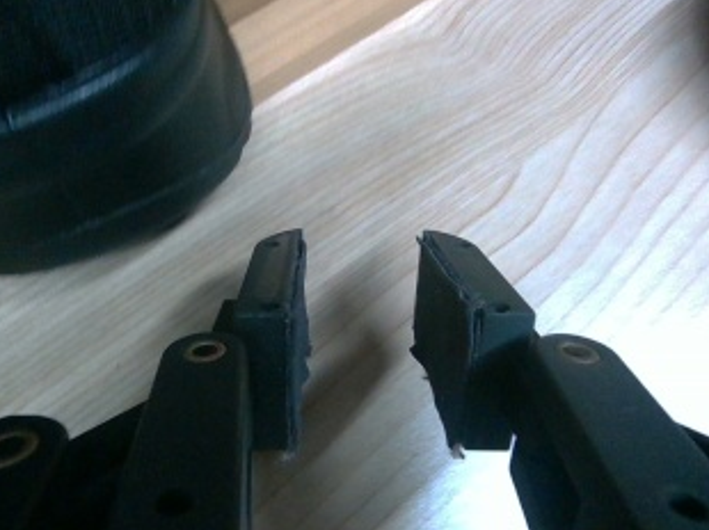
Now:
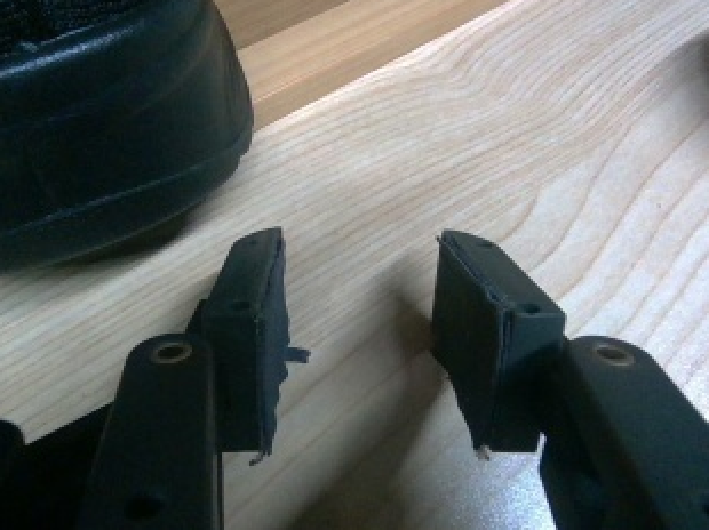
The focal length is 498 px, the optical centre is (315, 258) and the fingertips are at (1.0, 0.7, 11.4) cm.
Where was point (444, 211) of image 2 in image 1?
[433, 185]
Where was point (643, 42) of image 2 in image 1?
out of view
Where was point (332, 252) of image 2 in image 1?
[330, 228]
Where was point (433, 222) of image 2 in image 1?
[422, 197]
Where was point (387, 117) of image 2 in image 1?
[380, 88]
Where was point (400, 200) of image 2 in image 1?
[392, 175]
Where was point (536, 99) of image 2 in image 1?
[525, 64]
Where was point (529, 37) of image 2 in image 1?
out of view
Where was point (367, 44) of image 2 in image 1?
[362, 11]
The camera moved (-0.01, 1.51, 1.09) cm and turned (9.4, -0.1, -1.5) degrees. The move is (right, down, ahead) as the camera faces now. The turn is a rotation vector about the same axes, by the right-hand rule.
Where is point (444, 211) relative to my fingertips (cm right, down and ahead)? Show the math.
Match in image 1: (433, 185)
Lens distortion: small
With the camera's turn undone = (433, 185) rotated by (-9.4, 0.1, 1.5) degrees = (434, 270)
Disparity in y = 270 - 211 = 59 px
Pixels from centre = 270 - 258 = 12 px
Depth = (focal length * move down - pixels from centre * move ahead) / disparity = (498 * 1.51 - 12 * 1.09) / 59 = (751.98 - 13.08) / 59 = 738.9 / 59 = 12.5 cm
Right of the camera = (x - centre x) * depth / focal length = (444 - 315) * 12.5 / 498 = 3.2 cm
Down from the camera = (y - centre y) * depth / focal length = (211 - 258) * 12.5 / 498 = -1.2 cm
From the fingertips = (right, down, depth) - fingertips = (3.2, -1.2, 12.5) - (1.0, 0.7, 11.4) = (2.2, -1.9, 1.1) cm
Is that point where the fingertips would close? no
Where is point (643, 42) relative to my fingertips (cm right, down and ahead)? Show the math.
Match in image 1: out of view, so can't triangulate
Depth ≈ 16.0 cm
Right of the camera ≈ 10.7 cm
Down from the camera ≈ -7.1 cm
From the fingertips = (right, down, depth) - fingertips = (10.7, -7.1, 16.0) - (1.0, 0.7, 11.4) = (9.7, -7.8, 4.6) cm
Is that point where the fingertips would close? no
